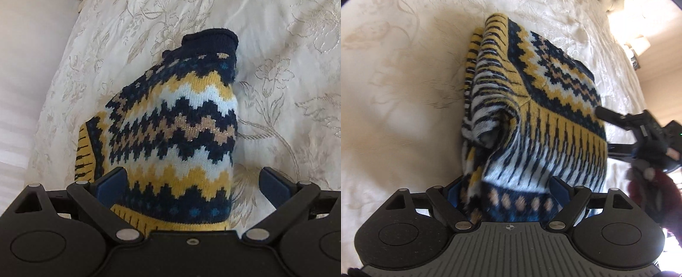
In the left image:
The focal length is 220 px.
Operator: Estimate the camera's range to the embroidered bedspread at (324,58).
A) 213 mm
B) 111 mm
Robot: B) 111 mm
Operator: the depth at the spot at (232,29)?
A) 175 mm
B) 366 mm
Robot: A) 175 mm
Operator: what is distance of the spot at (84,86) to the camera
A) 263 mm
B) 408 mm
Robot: B) 408 mm
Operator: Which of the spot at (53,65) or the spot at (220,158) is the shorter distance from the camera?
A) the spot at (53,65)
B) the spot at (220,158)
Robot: B) the spot at (220,158)
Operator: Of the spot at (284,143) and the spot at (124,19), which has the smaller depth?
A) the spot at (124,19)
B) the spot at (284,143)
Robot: B) the spot at (284,143)
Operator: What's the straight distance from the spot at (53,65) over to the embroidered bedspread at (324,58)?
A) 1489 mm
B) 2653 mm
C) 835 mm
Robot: A) 1489 mm
